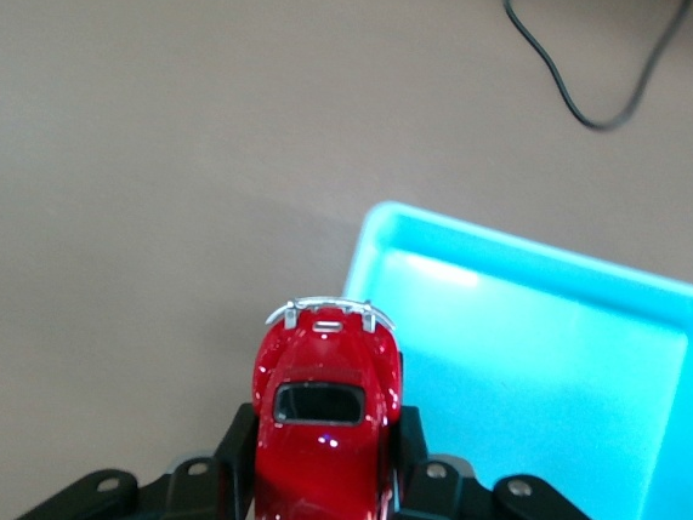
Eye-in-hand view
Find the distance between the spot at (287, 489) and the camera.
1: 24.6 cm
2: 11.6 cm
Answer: 2
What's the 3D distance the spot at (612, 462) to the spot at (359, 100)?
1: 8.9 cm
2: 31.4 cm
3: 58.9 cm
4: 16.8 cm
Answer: 2
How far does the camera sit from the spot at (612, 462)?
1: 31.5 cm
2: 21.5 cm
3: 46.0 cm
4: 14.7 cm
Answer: 1
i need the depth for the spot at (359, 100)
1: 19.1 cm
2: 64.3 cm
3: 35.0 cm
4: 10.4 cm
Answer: 3
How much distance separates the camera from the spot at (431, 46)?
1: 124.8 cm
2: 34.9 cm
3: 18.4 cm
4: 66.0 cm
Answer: 2
